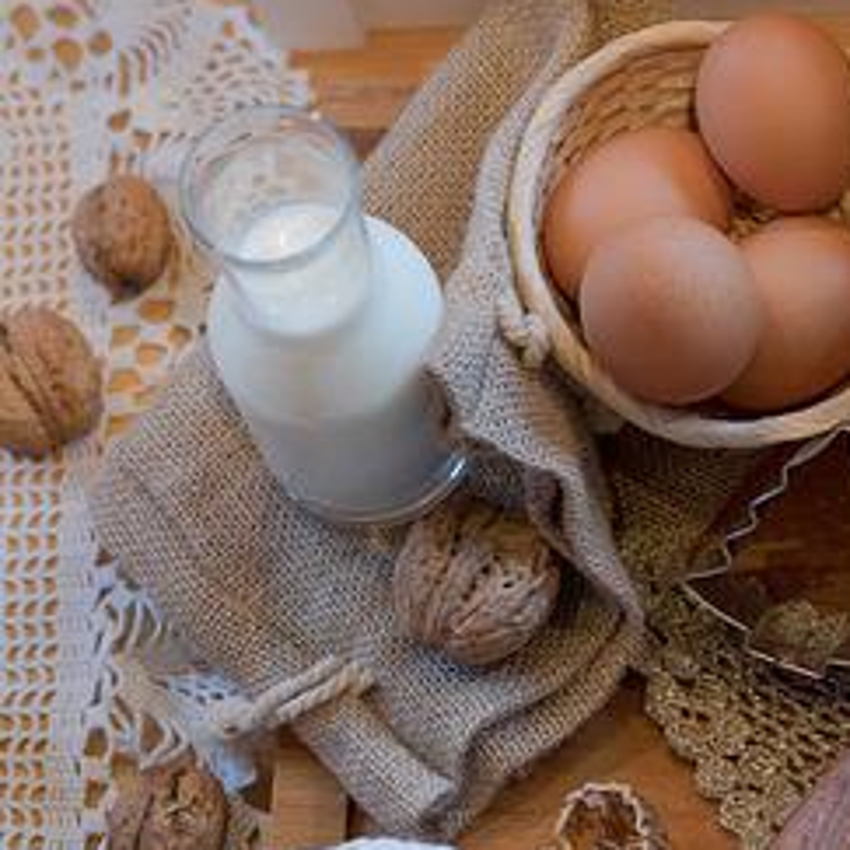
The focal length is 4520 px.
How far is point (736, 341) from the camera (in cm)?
114.6
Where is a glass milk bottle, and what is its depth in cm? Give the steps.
Location: (320, 320)
Opposite edges: (243, 113), (390, 522)
Apparent size = √((390 - 243)² + (522 - 113)²) = 435 px
Actual size ≈ 11.1 cm
Distance from the camera = focal length × actual size / apparent size = 4520 × 11.1 / 435 = 115.3 cm
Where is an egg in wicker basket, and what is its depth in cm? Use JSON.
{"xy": [666, 103], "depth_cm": 122.8}
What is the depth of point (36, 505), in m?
1.26
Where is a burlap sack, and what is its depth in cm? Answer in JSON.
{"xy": [508, 428], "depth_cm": 116.1}
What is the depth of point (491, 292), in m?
1.18
